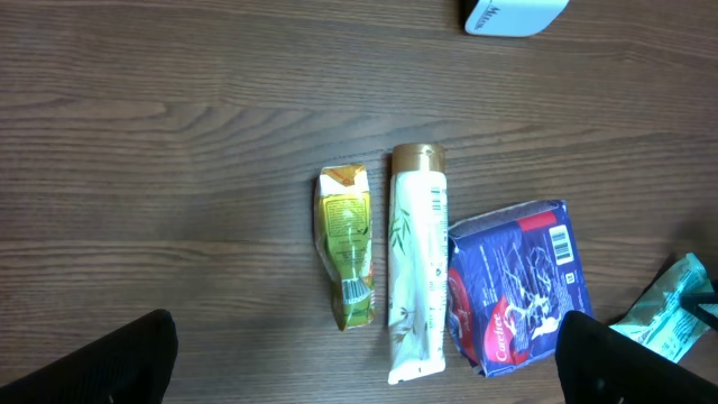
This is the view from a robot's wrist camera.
the spot at 481,337 z-depth:
30.4 cm
estimated depth of the spot at 365,266:
29.0 cm
the spot at 157,83 depth from viewpoint:
32.5 cm
depth at the spot at 450,97:
37.0 cm
